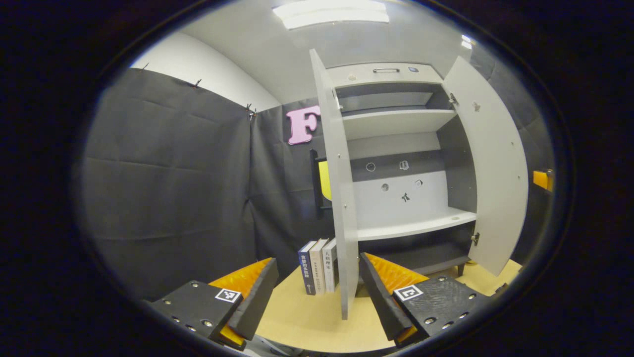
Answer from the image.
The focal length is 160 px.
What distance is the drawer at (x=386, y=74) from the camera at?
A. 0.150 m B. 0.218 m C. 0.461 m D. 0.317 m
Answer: C
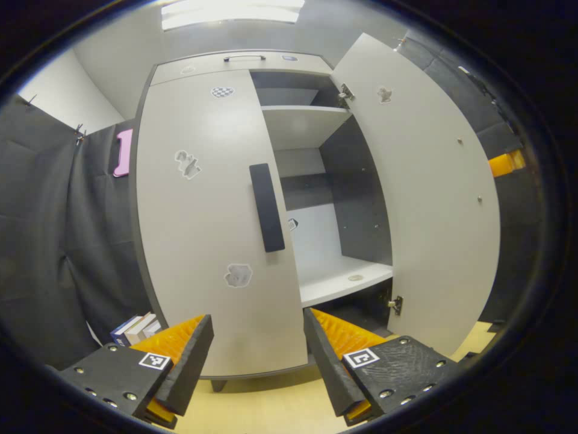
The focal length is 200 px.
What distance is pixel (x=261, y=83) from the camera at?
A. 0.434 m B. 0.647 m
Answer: A
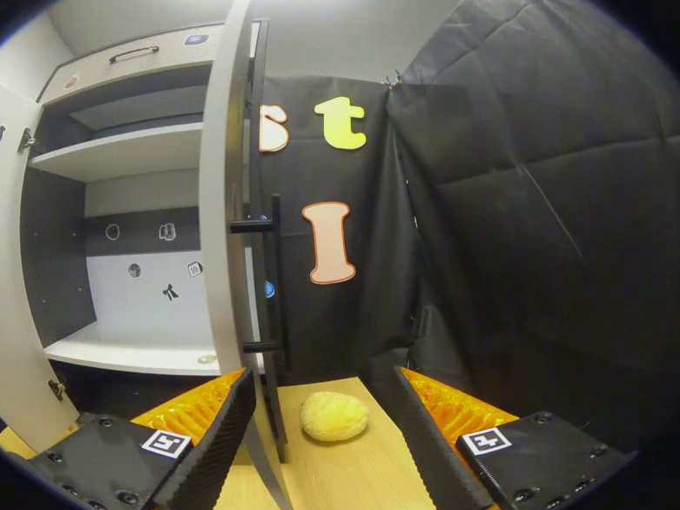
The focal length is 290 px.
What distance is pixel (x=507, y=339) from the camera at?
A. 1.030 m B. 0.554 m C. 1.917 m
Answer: B
